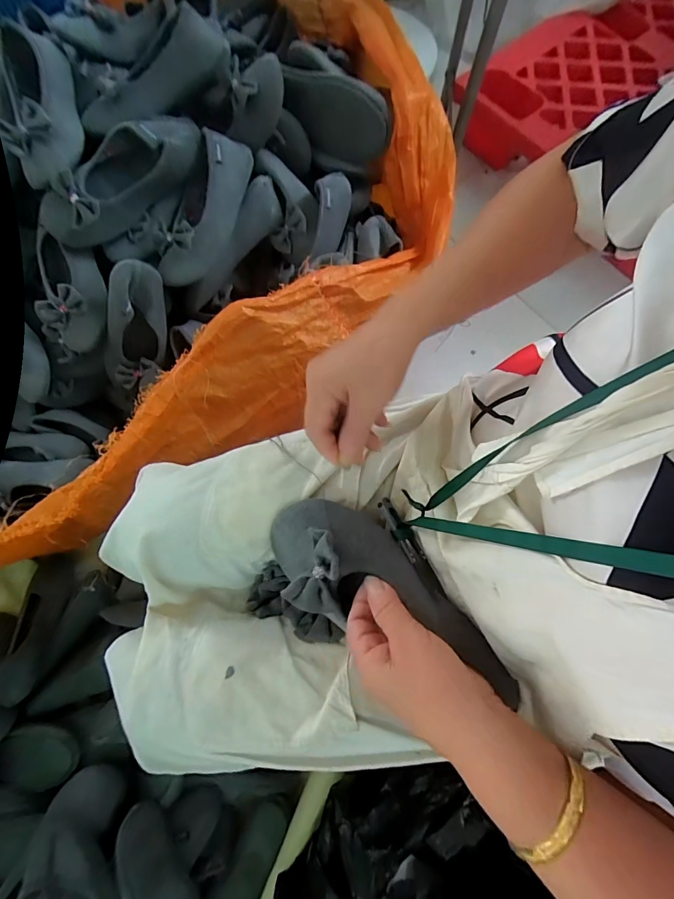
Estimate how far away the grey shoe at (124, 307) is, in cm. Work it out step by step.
Edge pixels: (136, 259), (130, 391)
Physical span parallel to the image plane ~ 21.1 cm
Span in the image = sqrt((136 - 130)**2 + (391 - 259)**2) = 132 px
Focal length ~ 400 px
Distance from the camera = focal length * physical span / span in the image = 400 * 21.1 / 132 = 63.9 cm
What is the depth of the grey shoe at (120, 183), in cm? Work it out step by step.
Edge pixels: (58, 242), (188, 119)
Physical span parallel to the image plane ~ 26.3 cm
Span in the image = sqrt((188 - 58)**2 + (242 - 119)**2) = 179 px
Distance from the camera = focal length * physical span / span in the image = 400 * 26.3 / 179 = 58.8 cm
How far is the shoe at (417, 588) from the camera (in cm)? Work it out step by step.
Edge pixels: (278, 565), (510, 674)
Physical span parallel to the image plane ~ 21.5 cm
Span in the image = sqrt((510 - 278)**2 + (674 - 565)**2) = 256 px
Distance from the camera = focal length * physical span / span in the image = 400 * 21.5 / 256 = 33.6 cm
